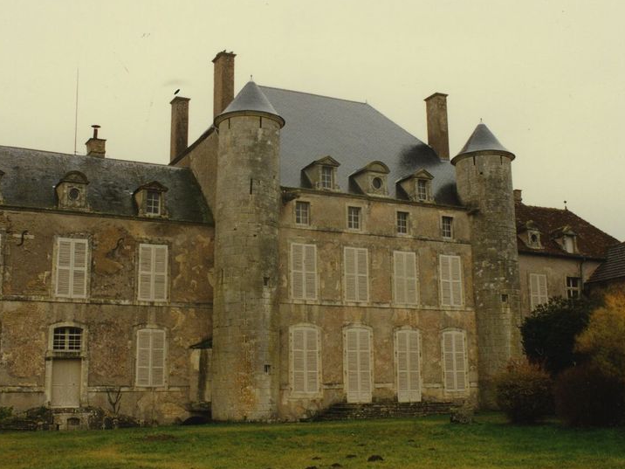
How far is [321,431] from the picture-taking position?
67.5ft

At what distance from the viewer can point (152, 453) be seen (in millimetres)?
16653

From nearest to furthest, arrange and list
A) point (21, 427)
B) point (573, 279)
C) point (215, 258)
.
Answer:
point (21, 427) < point (215, 258) < point (573, 279)

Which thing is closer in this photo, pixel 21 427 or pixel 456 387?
pixel 21 427

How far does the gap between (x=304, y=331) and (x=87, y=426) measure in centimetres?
793

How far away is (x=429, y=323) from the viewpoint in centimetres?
2958

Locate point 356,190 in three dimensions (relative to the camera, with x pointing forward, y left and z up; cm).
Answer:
(2964, -168, 166)

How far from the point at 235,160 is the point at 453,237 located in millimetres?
9756

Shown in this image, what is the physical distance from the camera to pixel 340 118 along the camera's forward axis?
33.2m

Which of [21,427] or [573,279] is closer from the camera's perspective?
[21,427]

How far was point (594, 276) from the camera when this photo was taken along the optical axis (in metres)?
34.4

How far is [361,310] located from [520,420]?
7882mm

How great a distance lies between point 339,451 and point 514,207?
1964 cm

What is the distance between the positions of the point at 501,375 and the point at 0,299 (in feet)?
50.4

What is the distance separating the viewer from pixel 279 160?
28.4m

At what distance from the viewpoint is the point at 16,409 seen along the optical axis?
923 inches

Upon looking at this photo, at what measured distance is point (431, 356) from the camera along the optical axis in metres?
29.3

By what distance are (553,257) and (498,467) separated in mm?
20588

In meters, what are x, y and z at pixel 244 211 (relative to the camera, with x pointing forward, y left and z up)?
(26.07, 2.28, 0.76)

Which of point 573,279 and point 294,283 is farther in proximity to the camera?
point 573,279

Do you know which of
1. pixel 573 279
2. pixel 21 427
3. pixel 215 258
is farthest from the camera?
pixel 573 279

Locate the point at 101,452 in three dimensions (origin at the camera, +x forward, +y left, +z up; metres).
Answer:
(16.60, 4.56, -4.71)

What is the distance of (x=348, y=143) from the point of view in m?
31.7
